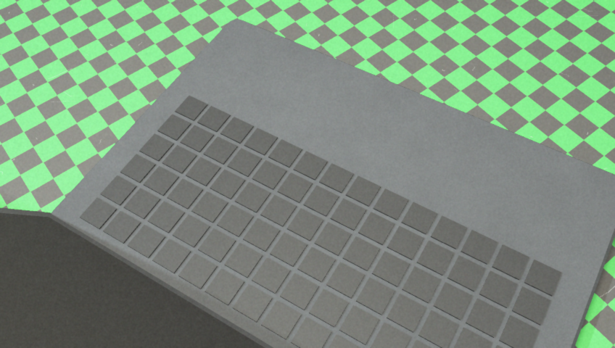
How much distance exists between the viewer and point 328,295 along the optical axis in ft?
1.098

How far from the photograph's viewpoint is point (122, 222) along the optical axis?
0.364 meters

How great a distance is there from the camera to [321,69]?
0.427m

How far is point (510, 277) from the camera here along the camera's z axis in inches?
13.32

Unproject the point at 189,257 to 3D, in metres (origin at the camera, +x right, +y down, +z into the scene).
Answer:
(-0.069, 0.049, 0.351)

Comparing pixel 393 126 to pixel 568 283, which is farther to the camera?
pixel 393 126

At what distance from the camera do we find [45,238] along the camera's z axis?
0.315 metres

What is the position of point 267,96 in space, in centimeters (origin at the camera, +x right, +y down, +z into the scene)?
(-2.7, -5.4, 41.5)

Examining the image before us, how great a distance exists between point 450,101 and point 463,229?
0.359ft

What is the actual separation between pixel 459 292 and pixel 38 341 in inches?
8.60

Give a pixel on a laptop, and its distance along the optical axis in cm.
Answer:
(308, 221), 36.0 cm

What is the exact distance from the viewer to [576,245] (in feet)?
1.141

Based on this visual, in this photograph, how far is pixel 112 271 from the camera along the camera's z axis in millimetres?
315

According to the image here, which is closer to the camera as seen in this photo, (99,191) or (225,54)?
(99,191)

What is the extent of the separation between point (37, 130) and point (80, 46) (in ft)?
0.268

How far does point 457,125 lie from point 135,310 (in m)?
0.236

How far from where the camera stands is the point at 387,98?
1.349 ft

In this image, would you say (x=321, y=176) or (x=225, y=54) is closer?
(x=321, y=176)
